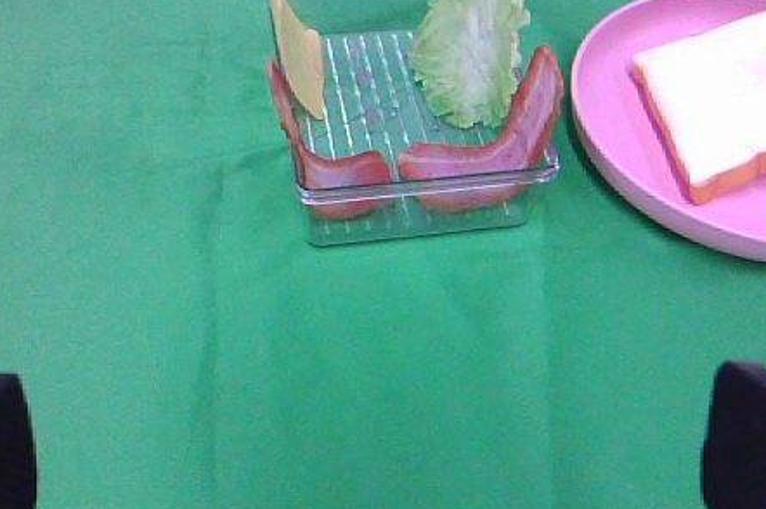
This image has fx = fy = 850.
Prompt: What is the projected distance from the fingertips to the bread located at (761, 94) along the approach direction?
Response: 38.1 cm

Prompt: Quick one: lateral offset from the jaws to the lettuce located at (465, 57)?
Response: Right 6.2 cm

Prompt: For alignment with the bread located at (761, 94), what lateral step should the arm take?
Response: Right 23.2 cm

